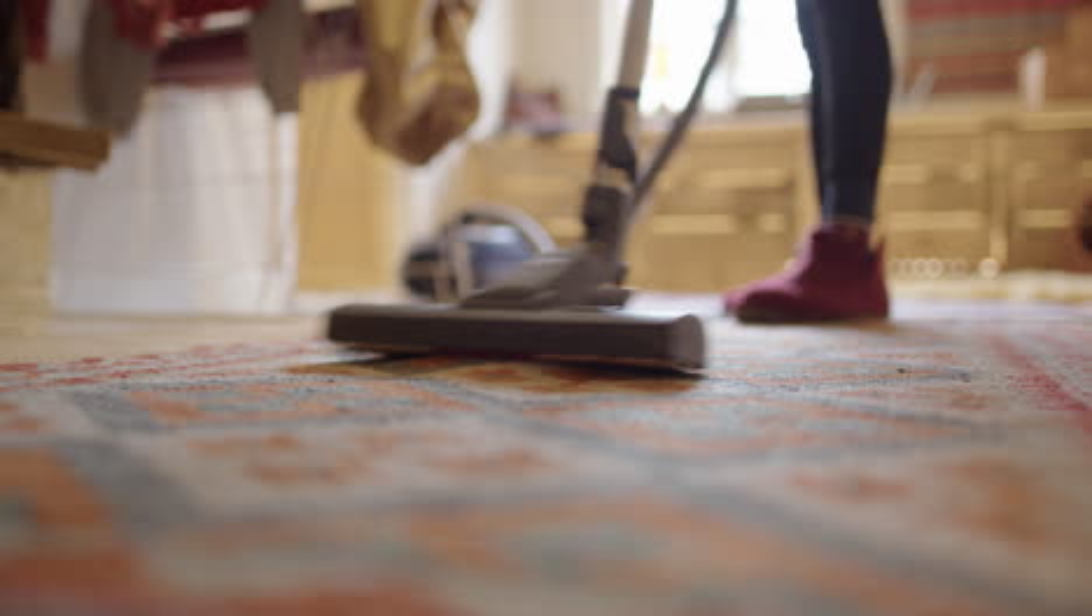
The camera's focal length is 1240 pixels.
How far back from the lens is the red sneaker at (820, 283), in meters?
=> It's roughly 1.69 meters from the lens.
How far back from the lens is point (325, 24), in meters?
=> It's roughly 1.93 meters from the lens.
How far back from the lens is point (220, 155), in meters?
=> It's roughly 2.35 meters from the lens.
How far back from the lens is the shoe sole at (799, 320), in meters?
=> It's roughly 1.69 meters from the lens.
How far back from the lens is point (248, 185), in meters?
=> It's roughly 2.38 meters from the lens.
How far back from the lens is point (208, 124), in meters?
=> It's roughly 2.35 meters from the lens.
